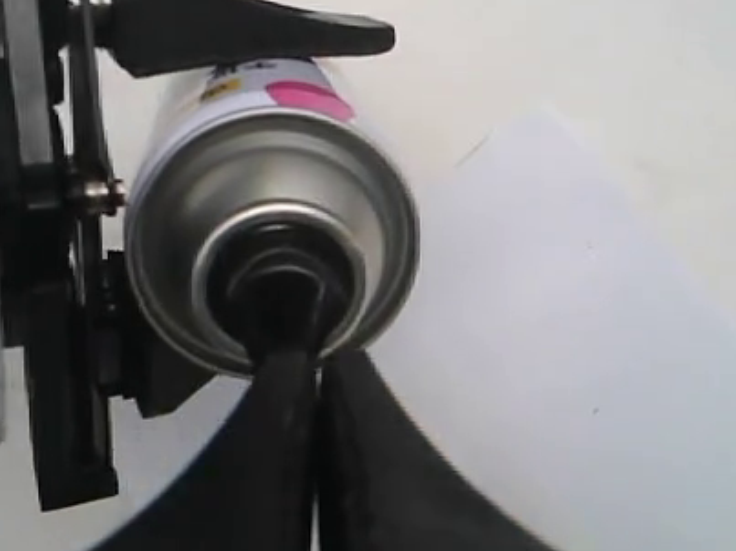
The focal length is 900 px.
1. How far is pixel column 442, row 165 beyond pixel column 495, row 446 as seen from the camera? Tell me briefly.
By about 2.2 inches.
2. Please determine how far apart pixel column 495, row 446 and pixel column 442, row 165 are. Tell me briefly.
roughly 4.7 inches
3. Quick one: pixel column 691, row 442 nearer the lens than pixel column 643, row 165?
Yep
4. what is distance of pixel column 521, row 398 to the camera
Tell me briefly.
That's 12.6 inches.
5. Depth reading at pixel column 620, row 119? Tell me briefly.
About 13.8 inches.
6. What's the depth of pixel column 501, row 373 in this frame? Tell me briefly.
Close to 12.8 inches.
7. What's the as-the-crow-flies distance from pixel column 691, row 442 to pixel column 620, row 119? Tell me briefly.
Straight line: 4.9 inches.
